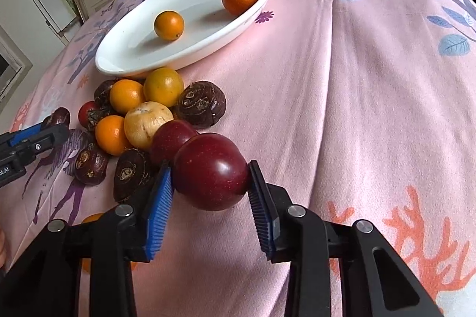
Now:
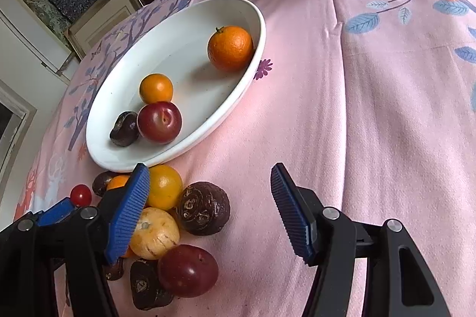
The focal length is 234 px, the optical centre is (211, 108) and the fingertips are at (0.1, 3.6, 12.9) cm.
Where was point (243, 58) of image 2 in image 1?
[250, 1]
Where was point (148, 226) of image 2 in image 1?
[147, 111]
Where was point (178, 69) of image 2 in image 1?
[190, 15]
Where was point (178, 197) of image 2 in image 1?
[179, 95]
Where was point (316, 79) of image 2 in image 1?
[308, 24]
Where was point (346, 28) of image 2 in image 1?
out of view
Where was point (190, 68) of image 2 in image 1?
[201, 14]
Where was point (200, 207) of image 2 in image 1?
[202, 94]
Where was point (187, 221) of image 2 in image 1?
[187, 108]
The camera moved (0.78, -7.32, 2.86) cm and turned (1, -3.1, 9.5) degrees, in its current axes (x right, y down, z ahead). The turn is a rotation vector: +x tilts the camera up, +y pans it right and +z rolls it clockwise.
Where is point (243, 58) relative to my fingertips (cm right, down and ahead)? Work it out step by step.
In image 1: (250, 1)
Lens distortion: too large to triangulate
Depth by eye ≈ 20.8 cm
Right of the camera = (x − centre x) × depth / focal length = (243 − 211) × 20.8 / 234 = 2.8 cm
Down from the camera = (y − centre y) × depth / focal length = (58 − 108) × 20.8 / 234 = -4.4 cm
From the fingertips = (right, down, depth) − fingertips = (2.8, -4.4, 20.8) − (0.1, 3.6, 12.9) = (2.7, -8.0, 7.9) cm
Between the fingers? no
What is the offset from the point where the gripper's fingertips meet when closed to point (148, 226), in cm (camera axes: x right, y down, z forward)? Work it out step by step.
In image 1: (147, 111)
Lens distortion: too large to triangulate
Depth by eye ≈ 14.9 cm
Right of the camera ≈ -4.6 cm
Down from the camera ≈ 8.6 cm
From the fingertips = (right, down, depth) − fingertips = (-4.6, 8.6, 14.9) − (0.1, 3.6, 12.9) = (-4.7, 5.0, 2.0) cm
Between the fingers? no
